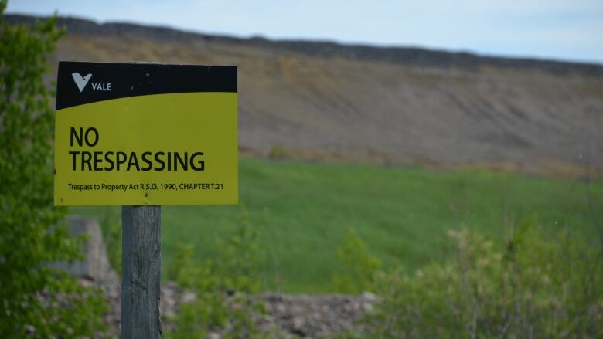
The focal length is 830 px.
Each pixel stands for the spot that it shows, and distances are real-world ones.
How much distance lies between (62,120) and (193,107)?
1.95 feet

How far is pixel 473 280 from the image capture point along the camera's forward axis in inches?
313

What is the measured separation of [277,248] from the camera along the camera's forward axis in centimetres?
1648

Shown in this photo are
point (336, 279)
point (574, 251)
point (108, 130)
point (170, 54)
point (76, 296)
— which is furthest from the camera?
point (170, 54)

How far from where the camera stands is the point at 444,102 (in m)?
49.8

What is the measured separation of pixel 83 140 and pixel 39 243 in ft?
7.16

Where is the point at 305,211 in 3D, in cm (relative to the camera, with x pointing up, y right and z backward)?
(-106, 11, -2073)

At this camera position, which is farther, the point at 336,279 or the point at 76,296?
the point at 336,279

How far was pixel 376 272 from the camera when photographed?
406 inches

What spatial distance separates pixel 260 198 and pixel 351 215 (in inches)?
95.1

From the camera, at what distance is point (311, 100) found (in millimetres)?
46000

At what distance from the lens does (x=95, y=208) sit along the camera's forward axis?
16625 millimetres

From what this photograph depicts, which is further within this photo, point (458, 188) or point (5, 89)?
point (458, 188)

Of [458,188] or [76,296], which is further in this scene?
[458,188]

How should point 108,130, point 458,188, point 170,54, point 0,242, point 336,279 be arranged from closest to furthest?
point 108,130 < point 0,242 < point 336,279 < point 458,188 < point 170,54

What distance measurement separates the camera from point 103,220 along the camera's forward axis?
42.3ft

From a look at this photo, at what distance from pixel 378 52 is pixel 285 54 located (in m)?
6.93

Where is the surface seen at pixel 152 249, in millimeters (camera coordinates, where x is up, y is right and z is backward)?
(-367, -686, -3816)

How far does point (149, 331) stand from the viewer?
3.76m

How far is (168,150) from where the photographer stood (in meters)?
3.81

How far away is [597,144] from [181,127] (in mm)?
47247

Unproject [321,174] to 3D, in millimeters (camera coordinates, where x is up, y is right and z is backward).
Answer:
(-177, 643, -27016)

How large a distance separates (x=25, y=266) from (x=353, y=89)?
43469 mm
